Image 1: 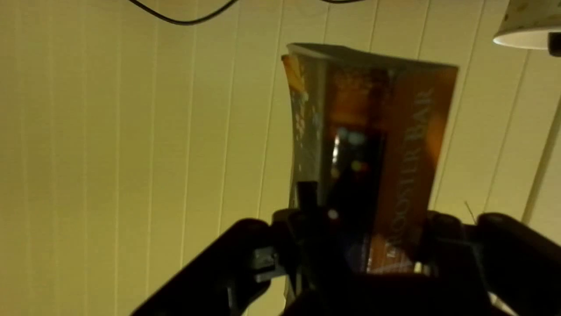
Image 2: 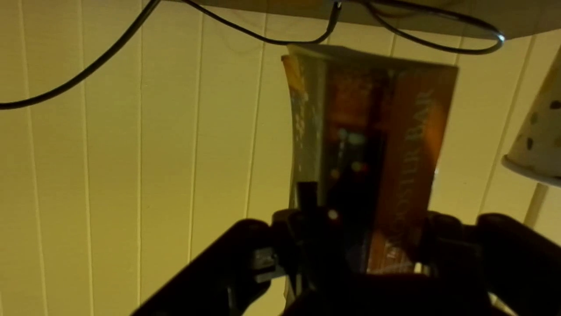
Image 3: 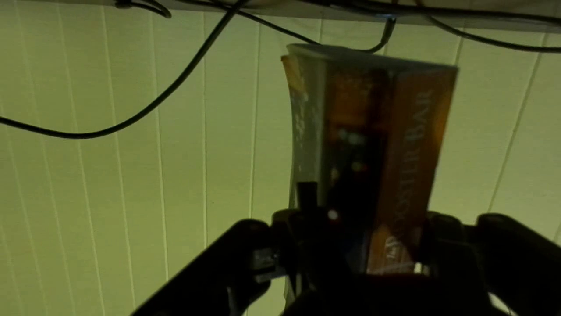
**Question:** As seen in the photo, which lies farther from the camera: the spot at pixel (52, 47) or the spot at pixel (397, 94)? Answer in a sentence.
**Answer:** Measured from the camera, the farther of the spot at pixel (52, 47) and the spot at pixel (397, 94) is the spot at pixel (52, 47).

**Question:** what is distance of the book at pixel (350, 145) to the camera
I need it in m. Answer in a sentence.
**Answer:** In this image, the depth of the book at pixel (350, 145) is roughly 0.119 m.

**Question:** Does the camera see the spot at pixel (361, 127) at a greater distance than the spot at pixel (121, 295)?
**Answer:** nope

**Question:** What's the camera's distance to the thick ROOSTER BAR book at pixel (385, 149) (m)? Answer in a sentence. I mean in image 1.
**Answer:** From where the picture was taken, the thick ROOSTER BAR book at pixel (385, 149) is about 0.110 m away.

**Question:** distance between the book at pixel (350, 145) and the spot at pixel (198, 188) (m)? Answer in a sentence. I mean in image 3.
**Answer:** Between the book at pixel (350, 145) and the spot at pixel (198, 188), the distance is 0.449 m.

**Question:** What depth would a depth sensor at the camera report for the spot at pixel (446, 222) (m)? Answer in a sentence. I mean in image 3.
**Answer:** From where the picture was taken, the spot at pixel (446, 222) is about 0.124 m away.

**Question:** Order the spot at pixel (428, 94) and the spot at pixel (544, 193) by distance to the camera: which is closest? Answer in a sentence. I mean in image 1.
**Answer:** Comparing the spot at pixel (428, 94) with the spot at pixel (544, 193), the nearer to the camera is the spot at pixel (428, 94).

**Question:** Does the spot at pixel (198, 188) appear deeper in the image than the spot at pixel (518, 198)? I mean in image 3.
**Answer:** yep

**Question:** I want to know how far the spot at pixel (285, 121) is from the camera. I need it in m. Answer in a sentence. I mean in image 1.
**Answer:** By my estimate, the spot at pixel (285, 121) is 0.612 m from the camera.

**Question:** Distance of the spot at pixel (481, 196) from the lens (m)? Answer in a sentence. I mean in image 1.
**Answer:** The spot at pixel (481, 196) lies at roughly 0.564 m from the camera.

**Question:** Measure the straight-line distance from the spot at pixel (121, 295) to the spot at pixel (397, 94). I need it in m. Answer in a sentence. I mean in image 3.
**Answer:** Measured point to point, the spot at pixel (121, 295) and the spot at pixel (397, 94) are 0.750 m apart.

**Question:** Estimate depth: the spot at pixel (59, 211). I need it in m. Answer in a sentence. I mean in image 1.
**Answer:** From where the picture was taken, the spot at pixel (59, 211) is about 0.777 m away.

